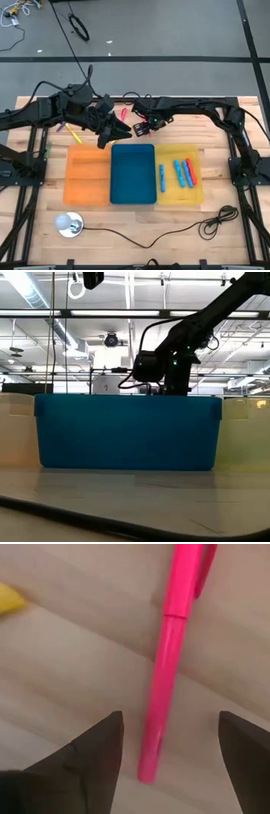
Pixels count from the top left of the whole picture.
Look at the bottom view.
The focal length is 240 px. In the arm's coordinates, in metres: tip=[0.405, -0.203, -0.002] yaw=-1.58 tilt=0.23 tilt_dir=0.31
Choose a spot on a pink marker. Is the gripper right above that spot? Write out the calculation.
Pink marker: pixel (168, 656)
Where the gripper would land: (172, 718)
Offset right in the image ~ -0.002 m
Offset up in the image ~ 0.029 m
Image right, in the arm's axes = (cos(yaw), sin(yaw)) = (cos(-1.58), sin(-1.58)) = (-0.009, -1.000)
Image up, in the arm's axes = (-sin(yaw), cos(yaw)) = (1.000, -0.009)
Move = offset right * image right + offset up * image up = -0.002 * (-0.009, -1.000) + 0.029 * (1.000, -0.009) = (0.029, 0.002) m
Target = tip + move = (0.405, -0.203) + (0.029, 0.002) = (0.434, -0.201) m
Length of the move = sqrt(0.029**2 + 0.002**2) = 0.029 m
Lined up (within 0.02 m)? 0.029 >= 0.02, so no
